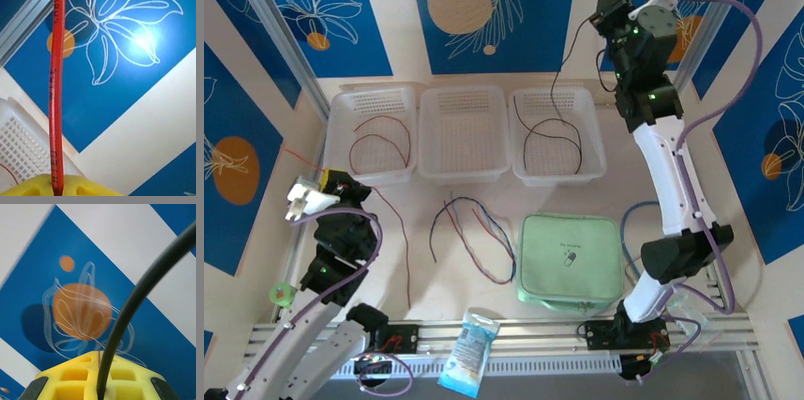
The distance separating the surface at (43, 67) and the surface at (76, 16) is roughly 5.0 inches.
The distance separating the surface at (7, 60) and the surface at (81, 190) is roughly 24.4 inches.
From the surface at (97, 174) to the surface at (2, 125) it is 8.5 inches.
Ranking the surface at (81, 190) and the surface at (43, 67) by depth, the farther comes out as the surface at (43, 67).
The camera sees the surface at (75, 93) at a depth of 25.2 inches.
